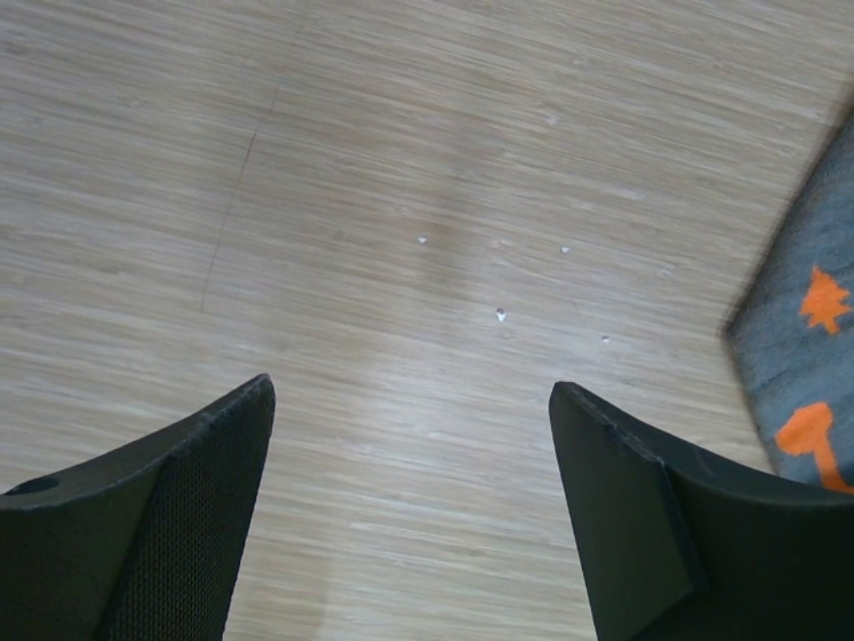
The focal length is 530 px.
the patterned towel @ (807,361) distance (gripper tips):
29.5 cm
